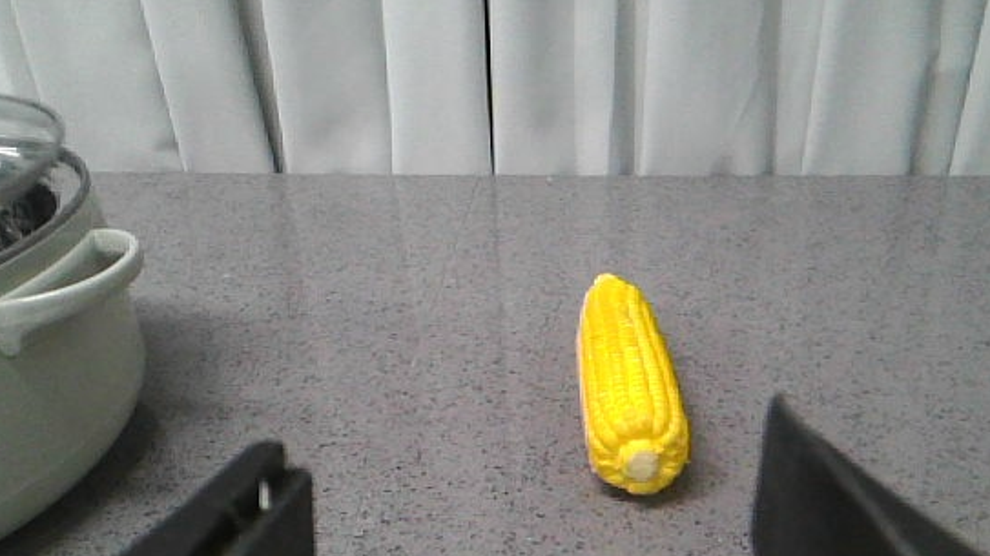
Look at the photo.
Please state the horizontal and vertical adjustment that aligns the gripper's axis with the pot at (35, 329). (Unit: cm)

Left: 20 cm, down: 9 cm.

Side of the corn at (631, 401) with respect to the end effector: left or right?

Right.

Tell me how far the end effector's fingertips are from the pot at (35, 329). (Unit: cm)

31 cm.

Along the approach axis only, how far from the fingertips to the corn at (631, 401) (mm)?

261 mm.

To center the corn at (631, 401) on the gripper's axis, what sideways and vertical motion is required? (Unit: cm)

Right: 5 cm, down: 14 cm.

